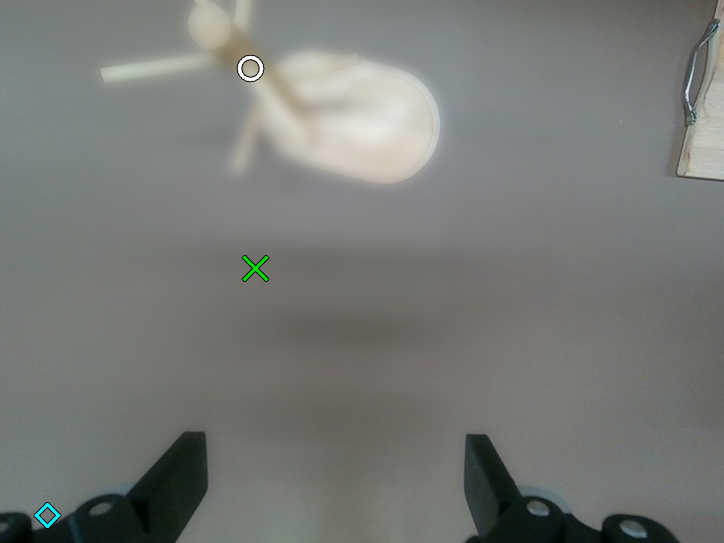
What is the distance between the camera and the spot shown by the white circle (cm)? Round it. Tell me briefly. It's 29 cm away.
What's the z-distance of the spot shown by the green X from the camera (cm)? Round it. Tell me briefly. The spot shown by the green X sits about 57 cm away.
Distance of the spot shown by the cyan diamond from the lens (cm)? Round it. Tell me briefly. That's 65 cm.
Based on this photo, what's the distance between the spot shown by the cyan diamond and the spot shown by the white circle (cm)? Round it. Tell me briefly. roughly 74 cm
